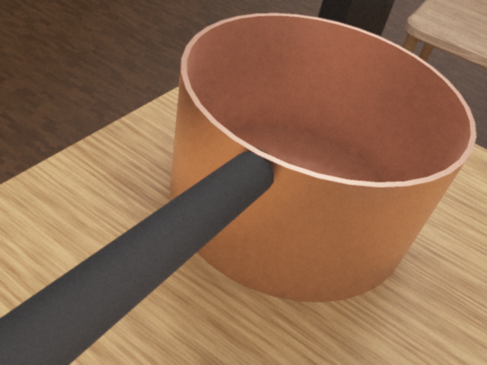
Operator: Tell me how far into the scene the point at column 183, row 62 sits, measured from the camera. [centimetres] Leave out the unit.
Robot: 29.8
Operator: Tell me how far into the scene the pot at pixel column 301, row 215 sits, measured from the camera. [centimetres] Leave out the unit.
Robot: 26.4
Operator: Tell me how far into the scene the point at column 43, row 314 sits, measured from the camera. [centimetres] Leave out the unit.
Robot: 14.5
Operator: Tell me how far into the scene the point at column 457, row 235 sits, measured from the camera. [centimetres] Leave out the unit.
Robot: 37.9
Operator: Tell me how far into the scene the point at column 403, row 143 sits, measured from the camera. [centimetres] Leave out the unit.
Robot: 37.9
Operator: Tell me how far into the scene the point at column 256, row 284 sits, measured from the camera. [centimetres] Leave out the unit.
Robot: 30.8
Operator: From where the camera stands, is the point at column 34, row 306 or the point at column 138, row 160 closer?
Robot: point at column 34, row 306
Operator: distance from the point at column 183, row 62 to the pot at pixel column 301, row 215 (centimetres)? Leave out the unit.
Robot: 10.7
